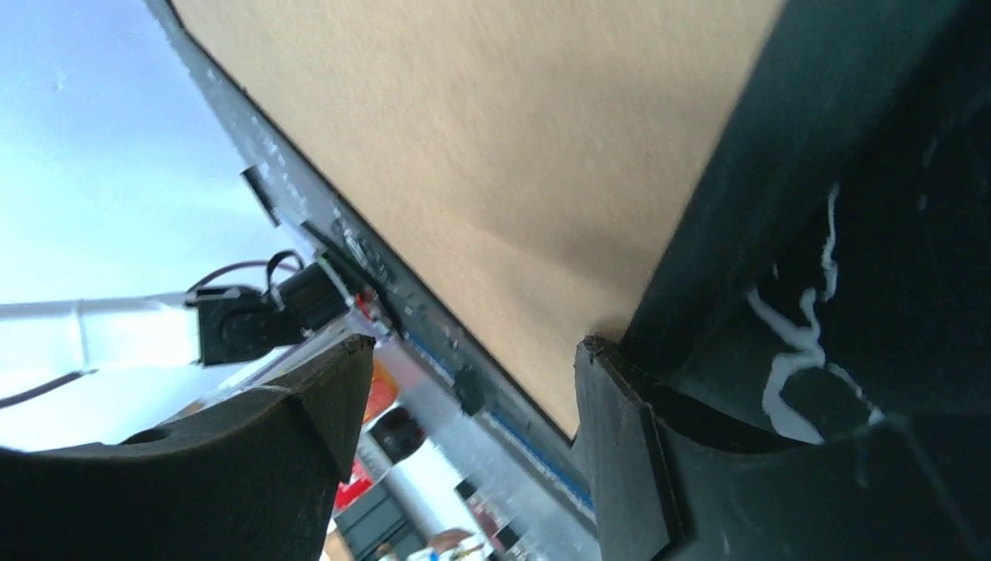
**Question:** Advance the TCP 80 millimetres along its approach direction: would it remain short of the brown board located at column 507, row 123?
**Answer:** No

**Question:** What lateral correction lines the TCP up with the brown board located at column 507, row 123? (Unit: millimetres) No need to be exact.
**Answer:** right 11

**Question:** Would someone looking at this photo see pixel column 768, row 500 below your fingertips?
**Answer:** Yes

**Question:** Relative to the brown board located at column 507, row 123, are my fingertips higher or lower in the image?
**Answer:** Lower

